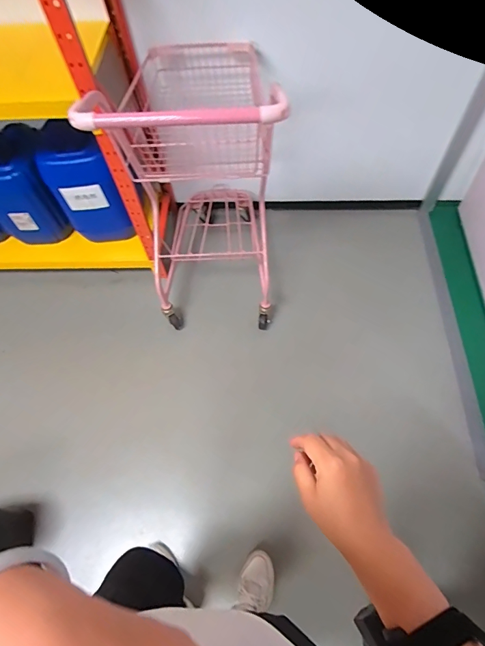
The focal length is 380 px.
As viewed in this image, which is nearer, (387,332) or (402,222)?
(387,332)

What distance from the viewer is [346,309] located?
5.286ft

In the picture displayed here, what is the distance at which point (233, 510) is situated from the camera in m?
1.328

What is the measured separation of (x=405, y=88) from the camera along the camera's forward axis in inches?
59.79

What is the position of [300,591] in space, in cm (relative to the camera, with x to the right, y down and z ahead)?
(17.4, 80.6, 114.6)

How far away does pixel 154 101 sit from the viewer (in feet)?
4.319

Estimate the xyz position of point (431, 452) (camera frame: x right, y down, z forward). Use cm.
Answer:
(70.7, 48.5, 142.7)

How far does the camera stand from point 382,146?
5.507 feet

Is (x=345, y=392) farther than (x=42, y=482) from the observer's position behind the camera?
Yes

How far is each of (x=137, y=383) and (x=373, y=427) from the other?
3.327 feet

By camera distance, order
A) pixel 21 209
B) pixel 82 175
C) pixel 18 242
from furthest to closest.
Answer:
1. pixel 18 242
2. pixel 21 209
3. pixel 82 175

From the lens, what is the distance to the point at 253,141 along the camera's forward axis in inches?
39.53

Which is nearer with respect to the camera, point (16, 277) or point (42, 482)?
point (42, 482)

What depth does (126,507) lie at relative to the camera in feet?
4.511

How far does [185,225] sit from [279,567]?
52.77 inches

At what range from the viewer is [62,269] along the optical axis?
176.0 cm

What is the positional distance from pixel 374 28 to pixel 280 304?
107.4 centimetres

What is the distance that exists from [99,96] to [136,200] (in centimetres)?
38.6

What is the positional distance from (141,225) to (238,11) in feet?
2.613

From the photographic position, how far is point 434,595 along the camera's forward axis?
29.7cm

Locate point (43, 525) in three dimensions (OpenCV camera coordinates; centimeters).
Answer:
(-68.2, 69.3, 130.5)

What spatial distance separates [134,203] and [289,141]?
782 mm

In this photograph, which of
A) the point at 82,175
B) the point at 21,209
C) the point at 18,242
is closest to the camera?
the point at 82,175
